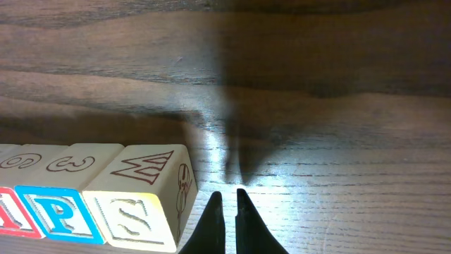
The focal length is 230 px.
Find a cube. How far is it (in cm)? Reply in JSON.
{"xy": [139, 195], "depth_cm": 7.5}
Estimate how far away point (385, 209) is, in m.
0.096
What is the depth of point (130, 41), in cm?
8.3
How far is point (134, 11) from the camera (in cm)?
7.8
